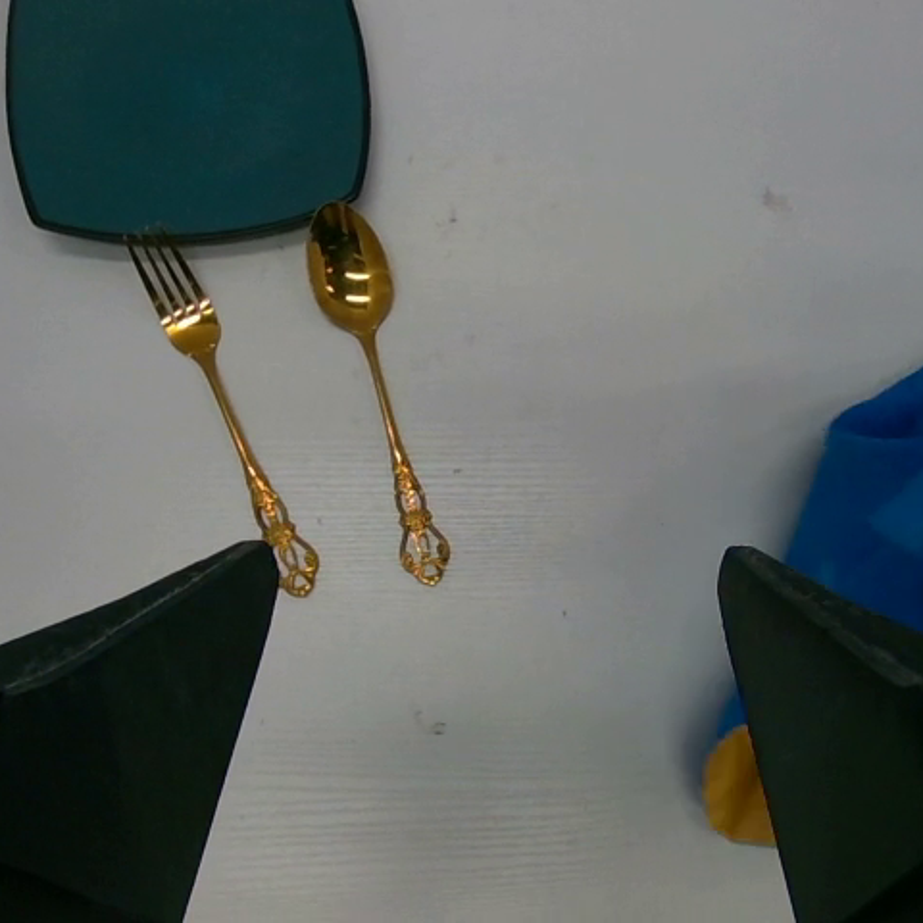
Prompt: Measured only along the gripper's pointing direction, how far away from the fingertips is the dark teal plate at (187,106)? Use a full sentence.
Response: The dark teal plate at (187,106) lies ahead of the gripper tips, along the gripper axis, by 32.2 centimeters.

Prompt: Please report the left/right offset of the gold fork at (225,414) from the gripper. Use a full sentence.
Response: In the left-right direction, the gold fork at (225,414) is displaced from the claw by 14.9 centimeters left.

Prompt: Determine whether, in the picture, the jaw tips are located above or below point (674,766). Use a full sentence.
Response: In the picture, the jaw tips are above point (674,766).

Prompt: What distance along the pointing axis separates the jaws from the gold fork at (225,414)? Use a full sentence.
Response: The remaining forward travel before the fingers are even with the gold fork at (225,414) is 18.6 centimeters.

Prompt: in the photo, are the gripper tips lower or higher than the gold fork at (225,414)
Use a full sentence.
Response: In the photo, the gripper tips appear lower than the gold fork at (225,414).

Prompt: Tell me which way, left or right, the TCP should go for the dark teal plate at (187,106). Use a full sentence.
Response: The lateral correction needed for the dark teal plate at (187,106) is to the left.

